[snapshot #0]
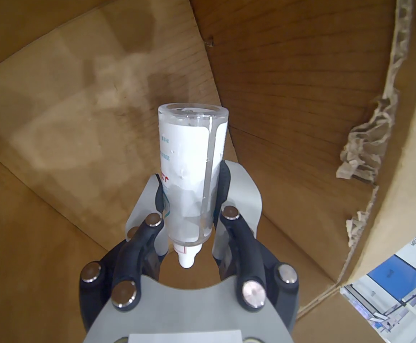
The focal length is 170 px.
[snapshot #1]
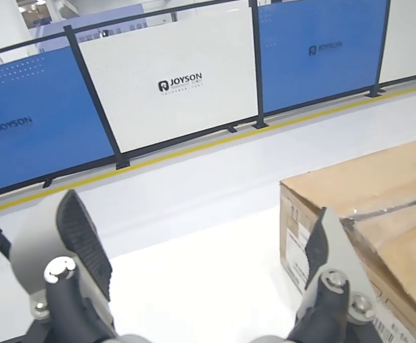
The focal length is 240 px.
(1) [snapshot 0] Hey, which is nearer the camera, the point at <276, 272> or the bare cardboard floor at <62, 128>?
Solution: point at <276, 272>
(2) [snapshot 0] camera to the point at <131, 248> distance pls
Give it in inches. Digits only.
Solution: 2.7
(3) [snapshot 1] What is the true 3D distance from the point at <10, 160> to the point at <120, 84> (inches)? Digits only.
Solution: 47.7
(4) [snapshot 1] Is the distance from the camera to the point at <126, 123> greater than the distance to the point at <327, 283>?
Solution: Yes.
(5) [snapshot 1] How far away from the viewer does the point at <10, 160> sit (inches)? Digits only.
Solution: 81.7
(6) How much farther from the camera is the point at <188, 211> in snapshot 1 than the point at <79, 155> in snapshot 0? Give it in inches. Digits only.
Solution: 57.3
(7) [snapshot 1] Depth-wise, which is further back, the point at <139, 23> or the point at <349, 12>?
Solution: point at <349, 12>
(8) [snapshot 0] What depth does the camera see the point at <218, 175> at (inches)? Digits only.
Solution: 4.4
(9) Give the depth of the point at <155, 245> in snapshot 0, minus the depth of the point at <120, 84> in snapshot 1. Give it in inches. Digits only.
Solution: -81.0
